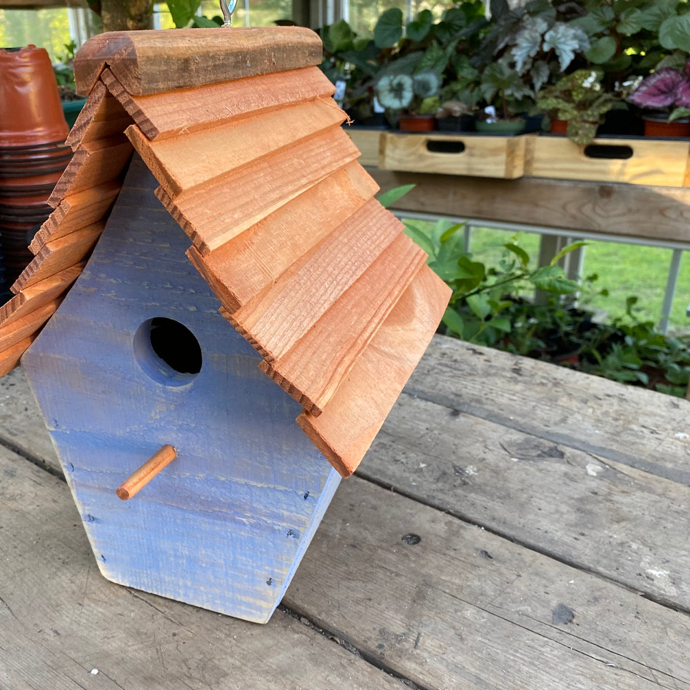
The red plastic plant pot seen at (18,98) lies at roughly 76.9 cm from the camera.
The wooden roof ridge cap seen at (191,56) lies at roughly 42.5 cm from the camera.
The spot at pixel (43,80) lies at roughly 77.7 cm from the camera.
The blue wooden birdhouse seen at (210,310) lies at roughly 46.2 cm from the camera.
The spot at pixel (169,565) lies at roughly 52.3 cm from the camera.
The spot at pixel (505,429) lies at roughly 65.2 cm from the camera.
